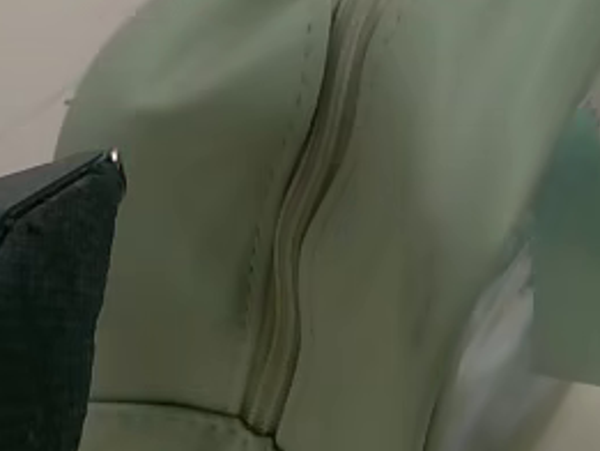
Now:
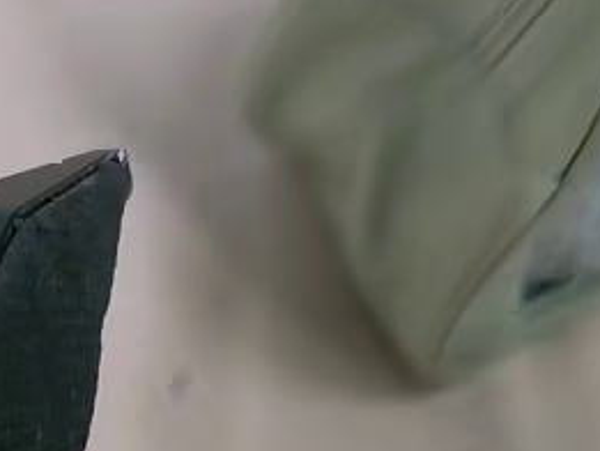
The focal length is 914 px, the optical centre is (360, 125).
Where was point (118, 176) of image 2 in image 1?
on the gripper
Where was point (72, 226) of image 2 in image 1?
on the gripper
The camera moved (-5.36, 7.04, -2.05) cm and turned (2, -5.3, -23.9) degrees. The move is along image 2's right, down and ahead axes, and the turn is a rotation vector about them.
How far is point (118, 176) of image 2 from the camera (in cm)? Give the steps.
In image 1: it moves with the camera, so can't triangulate
Estimated depth ≈ 10.3 cm
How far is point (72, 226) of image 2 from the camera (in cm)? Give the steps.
In image 1: it moves with the camera, so can't triangulate
Estimated depth ≈ 8.6 cm
